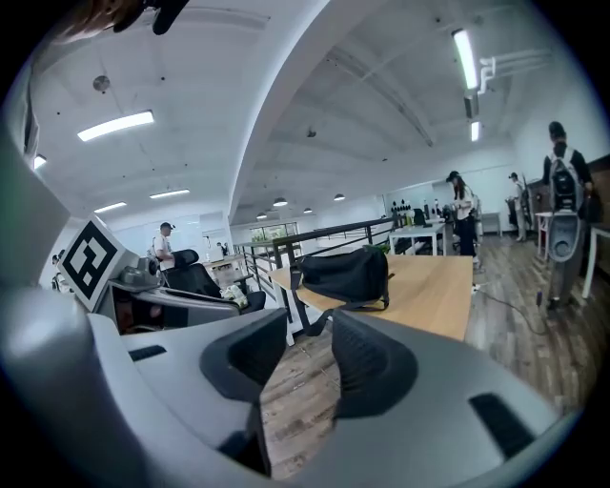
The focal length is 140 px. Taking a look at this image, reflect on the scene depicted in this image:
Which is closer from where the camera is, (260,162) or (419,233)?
(419,233)

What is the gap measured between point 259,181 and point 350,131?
361.5cm

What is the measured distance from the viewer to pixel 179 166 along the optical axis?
10.293 ft

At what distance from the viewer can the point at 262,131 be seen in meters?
1.24

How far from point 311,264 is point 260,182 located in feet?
17.92

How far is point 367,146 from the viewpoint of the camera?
4.19 metres

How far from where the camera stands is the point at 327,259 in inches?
23.89

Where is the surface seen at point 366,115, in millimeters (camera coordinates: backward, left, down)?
(-2720, -1464, -3002)

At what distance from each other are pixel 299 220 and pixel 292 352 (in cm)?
663.4

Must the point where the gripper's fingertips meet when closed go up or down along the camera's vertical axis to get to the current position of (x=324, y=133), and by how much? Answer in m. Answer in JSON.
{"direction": "up", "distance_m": 2.943}

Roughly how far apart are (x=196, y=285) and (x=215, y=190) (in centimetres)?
459.1

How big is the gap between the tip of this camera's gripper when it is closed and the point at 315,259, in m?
0.55

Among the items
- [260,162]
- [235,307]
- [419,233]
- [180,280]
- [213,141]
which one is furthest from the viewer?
[260,162]

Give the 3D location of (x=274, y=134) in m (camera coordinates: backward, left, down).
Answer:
(-3.180, 0.826, -2.672)

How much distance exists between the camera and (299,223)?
7403 mm

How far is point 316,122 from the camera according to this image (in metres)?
2.94

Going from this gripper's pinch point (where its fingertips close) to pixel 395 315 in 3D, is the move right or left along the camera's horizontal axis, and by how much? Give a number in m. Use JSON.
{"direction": "right", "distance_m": 0.269}

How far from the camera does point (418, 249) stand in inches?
123.97

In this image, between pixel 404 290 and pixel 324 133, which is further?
pixel 324 133

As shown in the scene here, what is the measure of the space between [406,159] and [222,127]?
6.36 metres

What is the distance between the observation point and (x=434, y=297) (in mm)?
369

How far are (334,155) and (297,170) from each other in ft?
4.74

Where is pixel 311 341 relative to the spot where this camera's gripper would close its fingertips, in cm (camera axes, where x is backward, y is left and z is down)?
(-108.1, -5.3, 91.3)

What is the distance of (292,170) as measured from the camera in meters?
5.09

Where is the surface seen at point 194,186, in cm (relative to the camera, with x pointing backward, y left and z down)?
(-406.8, 382.3, -181.2)

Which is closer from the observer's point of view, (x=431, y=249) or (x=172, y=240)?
(x=431, y=249)

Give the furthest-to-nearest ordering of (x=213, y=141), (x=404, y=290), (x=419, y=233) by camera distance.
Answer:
(x=213, y=141)
(x=419, y=233)
(x=404, y=290)
